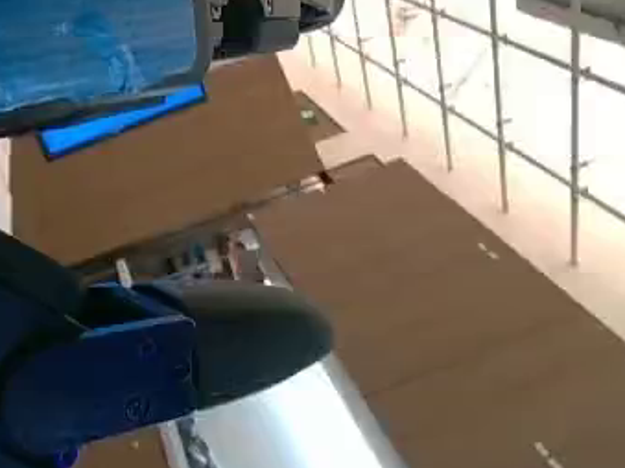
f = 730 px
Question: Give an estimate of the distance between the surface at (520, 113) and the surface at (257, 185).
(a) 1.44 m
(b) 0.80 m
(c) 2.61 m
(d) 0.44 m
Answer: (a) 1.44 m

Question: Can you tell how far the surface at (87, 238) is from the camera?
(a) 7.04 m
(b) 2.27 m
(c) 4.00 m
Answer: (c) 4.00 m

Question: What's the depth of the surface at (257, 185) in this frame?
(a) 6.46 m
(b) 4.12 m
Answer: (b) 4.12 m

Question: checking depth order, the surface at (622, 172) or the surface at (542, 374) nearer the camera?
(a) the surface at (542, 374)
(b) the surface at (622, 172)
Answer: (a) the surface at (542, 374)

